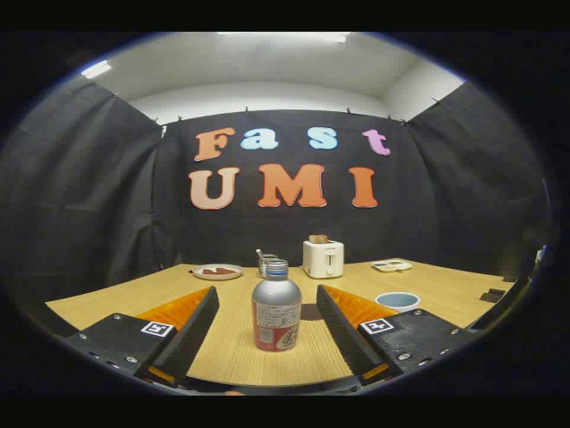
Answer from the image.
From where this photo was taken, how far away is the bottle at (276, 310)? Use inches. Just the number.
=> 8.1
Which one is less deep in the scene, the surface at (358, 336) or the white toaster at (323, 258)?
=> surface at (358, 336)
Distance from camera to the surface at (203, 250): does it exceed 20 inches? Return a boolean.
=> True
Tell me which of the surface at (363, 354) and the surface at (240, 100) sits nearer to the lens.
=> surface at (363, 354)
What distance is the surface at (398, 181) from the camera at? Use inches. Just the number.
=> 36.4
